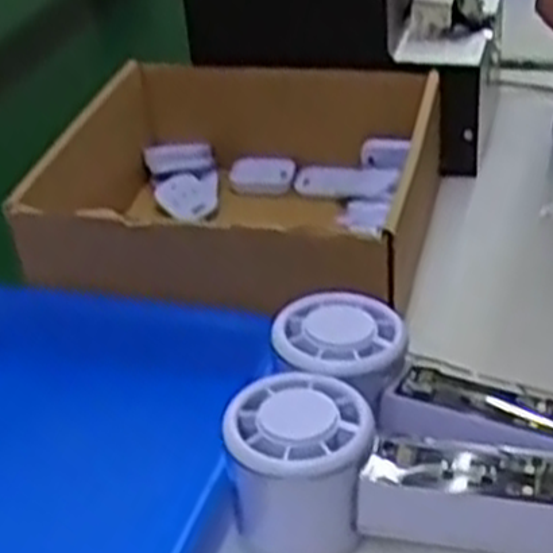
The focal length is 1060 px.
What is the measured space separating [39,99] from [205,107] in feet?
0.40

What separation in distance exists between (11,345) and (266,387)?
0.596 ft

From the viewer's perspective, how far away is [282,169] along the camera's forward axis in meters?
0.70

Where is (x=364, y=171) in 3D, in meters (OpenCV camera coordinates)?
(0.056, -0.066, 0.674)

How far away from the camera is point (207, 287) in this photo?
1.768 ft

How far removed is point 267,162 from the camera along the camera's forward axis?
69.8 centimetres

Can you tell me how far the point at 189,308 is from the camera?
0.54 metres

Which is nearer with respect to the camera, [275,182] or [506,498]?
[506,498]

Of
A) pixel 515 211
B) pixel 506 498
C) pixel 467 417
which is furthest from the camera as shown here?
pixel 515 211

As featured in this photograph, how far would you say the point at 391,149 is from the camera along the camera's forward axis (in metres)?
0.66

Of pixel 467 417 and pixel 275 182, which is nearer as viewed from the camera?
pixel 467 417

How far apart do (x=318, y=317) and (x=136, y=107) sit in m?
0.29

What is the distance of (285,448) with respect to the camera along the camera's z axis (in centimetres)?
39.3

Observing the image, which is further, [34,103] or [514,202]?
[34,103]

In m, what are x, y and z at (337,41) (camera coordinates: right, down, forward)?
(0.038, -0.144, 0.667)

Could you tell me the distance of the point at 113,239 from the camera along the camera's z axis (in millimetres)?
534

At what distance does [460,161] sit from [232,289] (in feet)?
0.73

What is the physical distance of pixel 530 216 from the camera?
0.65 meters

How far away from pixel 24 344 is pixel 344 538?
0.21 metres

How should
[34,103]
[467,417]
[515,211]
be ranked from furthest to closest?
[34,103] > [515,211] > [467,417]

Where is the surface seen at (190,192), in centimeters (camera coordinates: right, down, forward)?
(-5.3, -5.2, 67.3)

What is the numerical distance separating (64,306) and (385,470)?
0.22m

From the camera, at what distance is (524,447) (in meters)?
0.41
